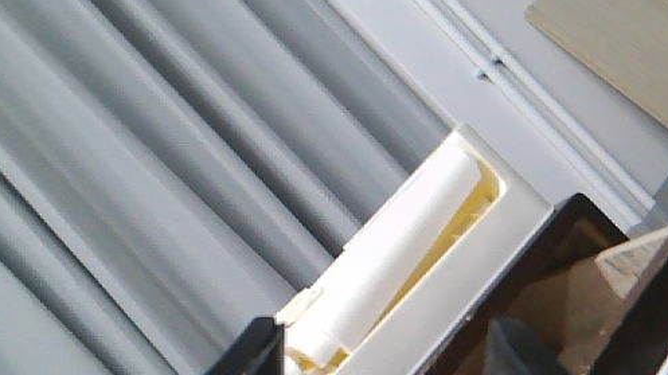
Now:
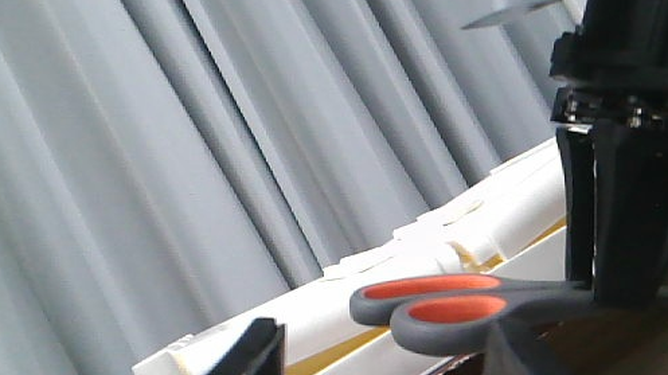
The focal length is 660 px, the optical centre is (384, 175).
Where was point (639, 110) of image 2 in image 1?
moved
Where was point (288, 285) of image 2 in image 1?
out of view
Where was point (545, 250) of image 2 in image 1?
[390, 330]
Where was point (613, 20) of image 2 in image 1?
moved
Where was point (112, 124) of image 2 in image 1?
out of view
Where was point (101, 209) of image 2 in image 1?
out of view
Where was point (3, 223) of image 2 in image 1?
out of view
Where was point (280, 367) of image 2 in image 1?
on the gripper
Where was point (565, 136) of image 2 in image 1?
moved
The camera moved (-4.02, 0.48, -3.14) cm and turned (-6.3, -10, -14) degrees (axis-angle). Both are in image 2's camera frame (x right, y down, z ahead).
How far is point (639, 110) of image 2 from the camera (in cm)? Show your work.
In image 1: it moved, so can't triangulate
Depth: about 25.1 cm
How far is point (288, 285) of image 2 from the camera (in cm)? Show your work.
In image 1: out of view, so can't triangulate
Depth: about 85.6 cm
